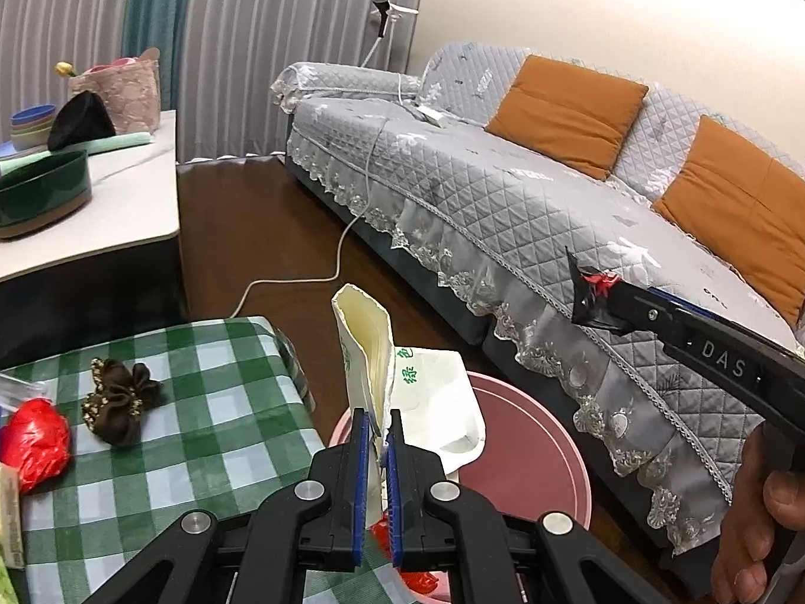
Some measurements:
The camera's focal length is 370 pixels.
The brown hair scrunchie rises 0.036 m from the table.
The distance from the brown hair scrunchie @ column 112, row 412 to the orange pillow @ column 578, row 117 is 1.279 m.
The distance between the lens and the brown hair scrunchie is 0.199 m.
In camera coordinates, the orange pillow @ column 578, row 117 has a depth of 0.877 m.
